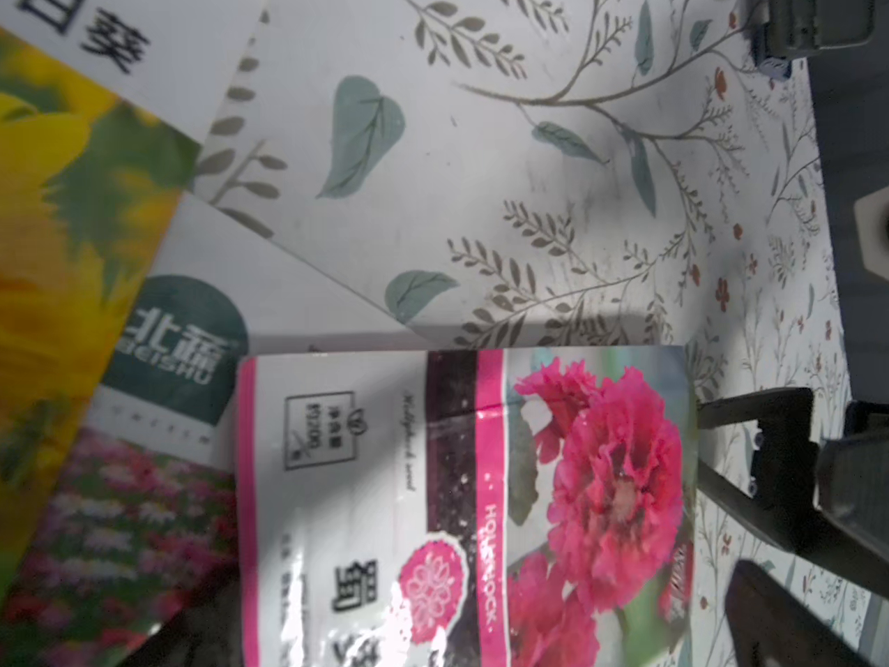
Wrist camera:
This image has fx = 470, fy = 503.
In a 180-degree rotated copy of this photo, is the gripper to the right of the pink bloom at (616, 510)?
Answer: Yes.
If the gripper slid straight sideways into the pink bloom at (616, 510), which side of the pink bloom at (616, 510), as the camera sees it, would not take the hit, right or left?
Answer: Right.
